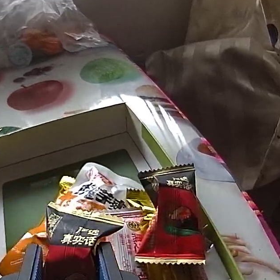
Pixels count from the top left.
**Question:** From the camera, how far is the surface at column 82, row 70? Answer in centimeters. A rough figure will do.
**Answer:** 41 cm.

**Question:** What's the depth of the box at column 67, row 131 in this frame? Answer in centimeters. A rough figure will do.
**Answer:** 25 cm.

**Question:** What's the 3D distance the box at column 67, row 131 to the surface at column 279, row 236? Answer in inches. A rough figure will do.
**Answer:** 23 in.

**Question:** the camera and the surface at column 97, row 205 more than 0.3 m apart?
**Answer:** No.

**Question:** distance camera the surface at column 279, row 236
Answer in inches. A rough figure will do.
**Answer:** 23 in.

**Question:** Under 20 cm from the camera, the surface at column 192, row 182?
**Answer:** Yes.

